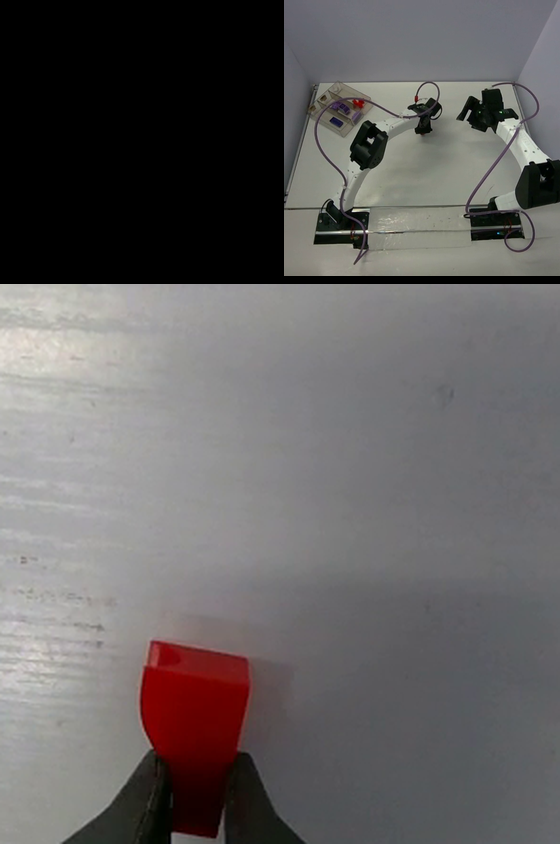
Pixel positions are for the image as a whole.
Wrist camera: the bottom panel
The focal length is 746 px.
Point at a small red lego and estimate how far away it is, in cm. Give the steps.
Location: (198, 706)
Edges: (174, 799), (203, 650)
Apparent span = sqrt((203 - 174)^2 + (799 - 650)^2) = 152 px
Actual span ≈ 2.8 cm
Distance from the camera = focal length * actual span / apparent span = 746 * 2.8 / 152 = 13.7 cm
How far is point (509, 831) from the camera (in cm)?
15.3
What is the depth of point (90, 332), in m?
0.121
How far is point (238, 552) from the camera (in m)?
0.133
